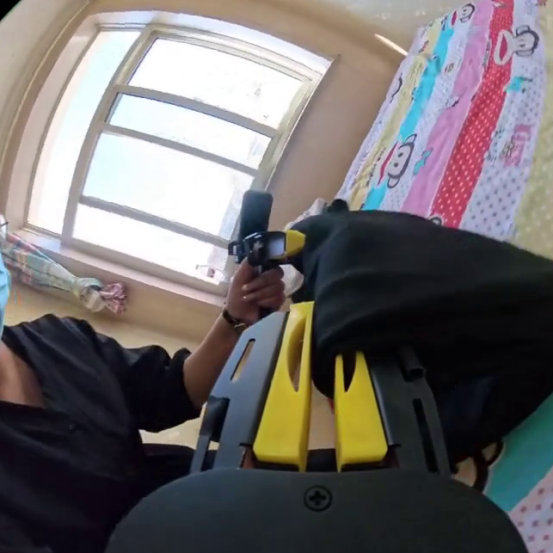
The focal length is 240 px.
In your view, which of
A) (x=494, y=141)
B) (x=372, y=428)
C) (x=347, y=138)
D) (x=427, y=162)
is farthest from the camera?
(x=347, y=138)

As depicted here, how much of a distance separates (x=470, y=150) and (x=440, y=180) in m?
0.08

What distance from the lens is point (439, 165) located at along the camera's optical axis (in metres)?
0.36

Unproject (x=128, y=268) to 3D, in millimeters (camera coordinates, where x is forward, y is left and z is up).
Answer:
(1262, 844, 67)

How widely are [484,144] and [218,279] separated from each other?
1.17 m

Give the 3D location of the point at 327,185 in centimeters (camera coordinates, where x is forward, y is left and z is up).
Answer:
(109.4, -22.7, 43.5)

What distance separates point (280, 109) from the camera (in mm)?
1172

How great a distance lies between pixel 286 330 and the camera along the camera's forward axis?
3.98 inches

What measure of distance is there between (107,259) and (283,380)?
1545 mm

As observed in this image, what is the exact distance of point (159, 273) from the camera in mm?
1288

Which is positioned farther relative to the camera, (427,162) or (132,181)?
(132,181)

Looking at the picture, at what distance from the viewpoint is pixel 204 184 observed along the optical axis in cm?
122.1

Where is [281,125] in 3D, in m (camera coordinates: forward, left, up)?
(1.164, -0.003, 0.801)

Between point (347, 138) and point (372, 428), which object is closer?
point (372, 428)

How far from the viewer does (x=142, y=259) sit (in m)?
1.27

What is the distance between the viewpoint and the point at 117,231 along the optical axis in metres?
1.25

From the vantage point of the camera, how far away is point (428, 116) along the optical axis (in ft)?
1.41

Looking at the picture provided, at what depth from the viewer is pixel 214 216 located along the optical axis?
1.27 meters

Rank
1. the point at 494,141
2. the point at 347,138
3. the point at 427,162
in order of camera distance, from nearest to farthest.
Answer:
the point at 494,141 → the point at 427,162 → the point at 347,138

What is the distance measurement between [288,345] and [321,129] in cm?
119.0

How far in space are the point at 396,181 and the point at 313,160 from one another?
26.28 inches
